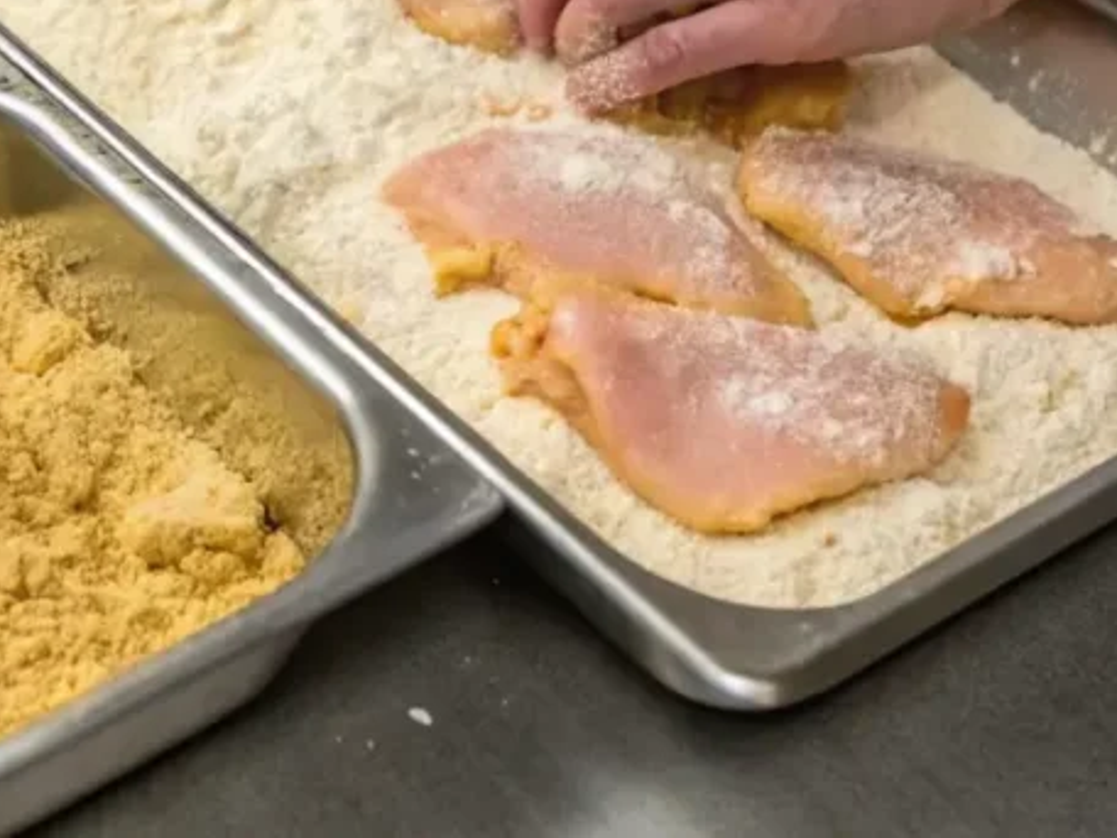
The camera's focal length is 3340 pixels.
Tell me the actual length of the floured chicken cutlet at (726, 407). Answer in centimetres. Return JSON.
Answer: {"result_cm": 12.2}
